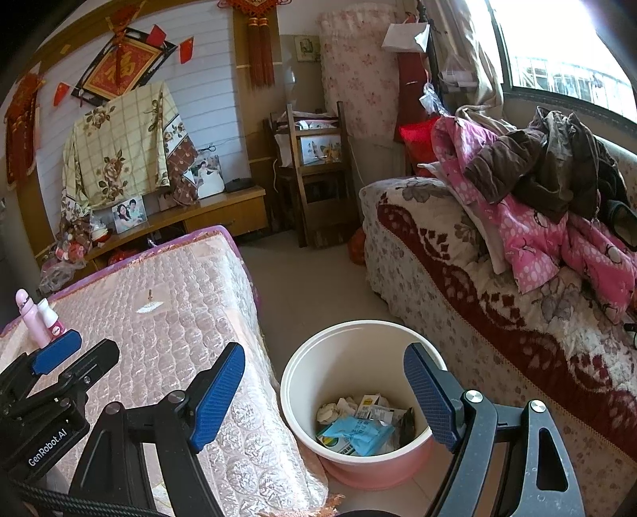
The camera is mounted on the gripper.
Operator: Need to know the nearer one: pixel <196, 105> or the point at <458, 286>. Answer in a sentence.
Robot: Between the point at <458, 286> and pixel <196, 105>, the nearer to the camera turns out to be the point at <458, 286>.
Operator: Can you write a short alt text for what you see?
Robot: Two black grippers with blue pads reach into a cluttered bedroom with a trash bin on the floor between two covered pieces of furniture.
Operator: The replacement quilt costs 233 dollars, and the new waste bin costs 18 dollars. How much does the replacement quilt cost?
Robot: The replacement quilt costs 233 dollars.
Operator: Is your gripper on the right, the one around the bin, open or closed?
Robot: It is open.
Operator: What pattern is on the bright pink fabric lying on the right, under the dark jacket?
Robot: White polka dots
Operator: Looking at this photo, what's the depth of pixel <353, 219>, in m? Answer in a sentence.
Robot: The distance from the camera to pixel <353, 219> is 1.51 m.
